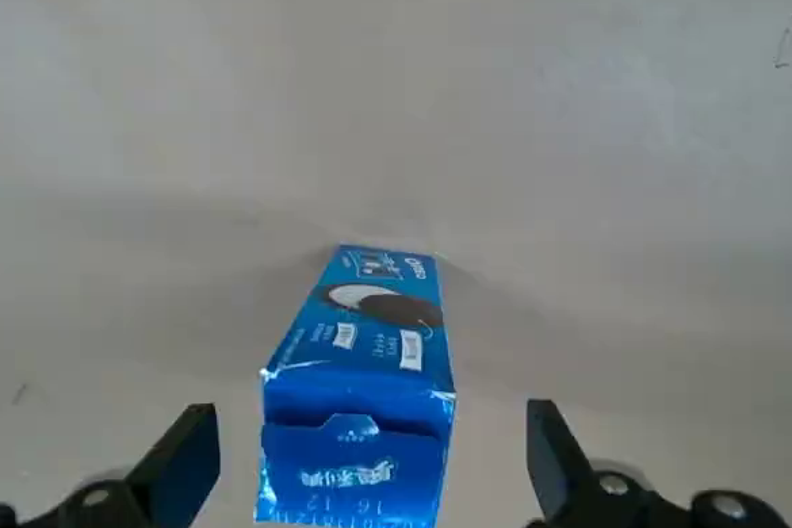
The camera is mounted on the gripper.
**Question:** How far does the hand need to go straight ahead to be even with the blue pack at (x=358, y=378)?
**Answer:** 0.7 cm

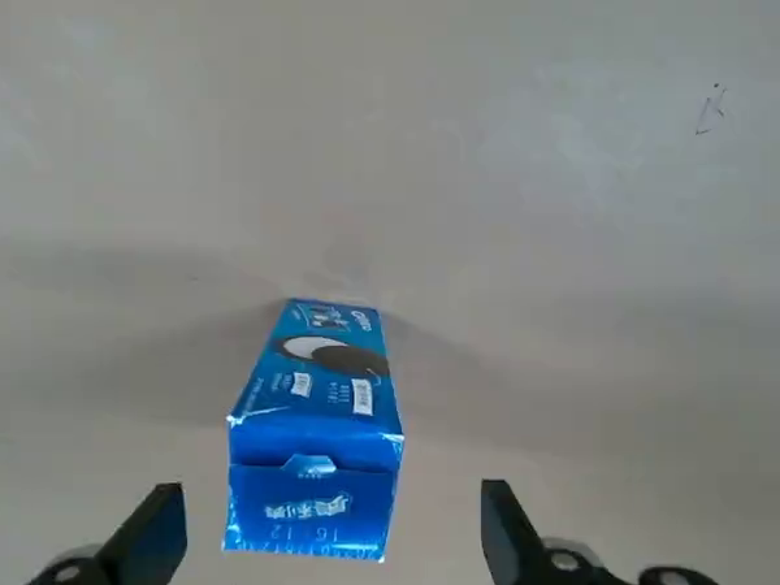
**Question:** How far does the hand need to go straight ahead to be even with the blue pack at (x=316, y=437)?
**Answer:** 1.6 cm

